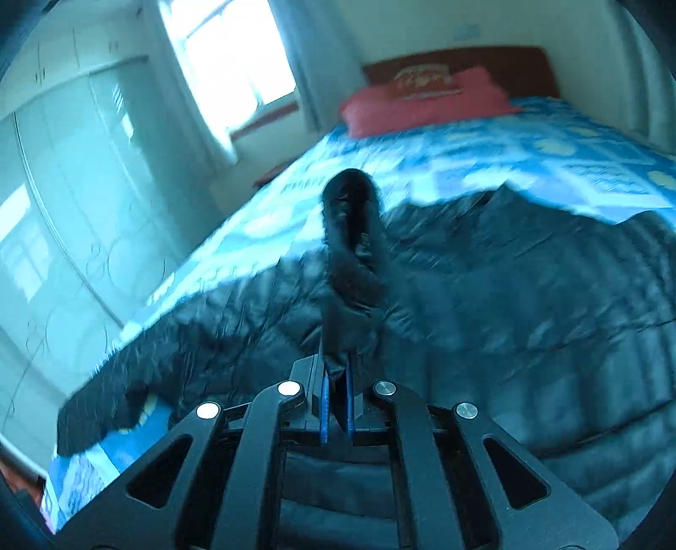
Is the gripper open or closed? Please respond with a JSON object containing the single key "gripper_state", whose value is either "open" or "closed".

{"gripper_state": "closed"}

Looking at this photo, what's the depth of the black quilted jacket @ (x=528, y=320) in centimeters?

15 centimeters

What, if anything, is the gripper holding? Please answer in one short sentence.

The gripper is holding a pinched section of a black padded garment.

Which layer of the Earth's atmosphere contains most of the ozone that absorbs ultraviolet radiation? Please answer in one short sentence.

Most of this ozone is found in the stratosphere.

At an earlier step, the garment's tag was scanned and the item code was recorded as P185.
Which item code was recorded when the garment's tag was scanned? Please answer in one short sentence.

The recorded item code was P185.

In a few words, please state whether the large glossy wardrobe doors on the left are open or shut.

They are shut.

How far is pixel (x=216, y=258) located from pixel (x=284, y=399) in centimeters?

49 centimeters

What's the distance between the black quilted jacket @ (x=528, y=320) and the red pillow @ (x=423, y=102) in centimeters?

109 centimeters

